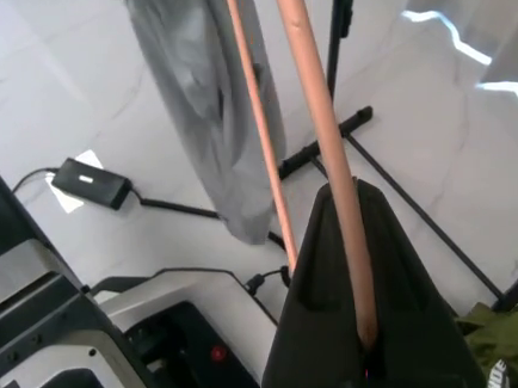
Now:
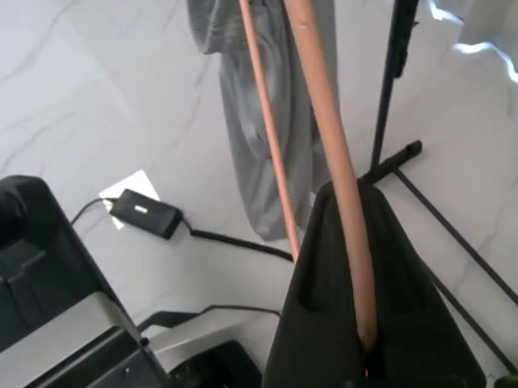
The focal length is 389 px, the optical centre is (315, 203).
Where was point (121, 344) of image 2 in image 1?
[58, 290]
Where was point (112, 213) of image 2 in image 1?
[55, 183]
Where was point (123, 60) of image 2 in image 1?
[59, 23]
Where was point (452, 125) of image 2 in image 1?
[402, 92]
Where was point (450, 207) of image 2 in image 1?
[400, 171]
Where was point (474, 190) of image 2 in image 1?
[422, 154]
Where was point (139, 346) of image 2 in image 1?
[78, 292]
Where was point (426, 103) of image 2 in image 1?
[377, 70]
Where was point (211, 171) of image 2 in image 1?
[160, 139]
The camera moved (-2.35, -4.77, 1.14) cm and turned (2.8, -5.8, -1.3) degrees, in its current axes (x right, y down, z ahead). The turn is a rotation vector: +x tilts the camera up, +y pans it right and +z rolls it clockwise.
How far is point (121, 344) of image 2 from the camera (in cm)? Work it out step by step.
Same point in image 1: (58, 290)
Lens distortion: small
Without the rotation = (58, 290) rotated by (-2.8, 5.8, 1.3) degrees = (107, 299)
Parallax in y = 299 - 344 = -45 px
Pixels from centre = 299 - 203 = 96 px
Depth = (focal length * move down - pixels from centre * move ahead) / parallax = (389 * (-4.77) - 96 * 1.14) / (-45) = (-1855.53 - 109.44) / (-45) = -1964.97 / (-45) = 43.7 cm
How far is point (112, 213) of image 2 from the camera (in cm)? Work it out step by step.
Same point in image 1: (55, 183)
Lens distortion: small
Without the rotation = (55, 183) rotated by (-2.8, 5.8, 1.3) degrees = (109, 198)
Parallax in y = 198 - 213 = -15 px
Pixels from centre = 198 - 203 = -5 px
Depth = (focal length * move down - pixels from centre * move ahead) / parallax = (389 * (-4.77) - (-5) * 1.14) / (-15) = (-1855.53 - (-5.7)) / (-15) = -1849.83 / (-15) = 123.3 cm
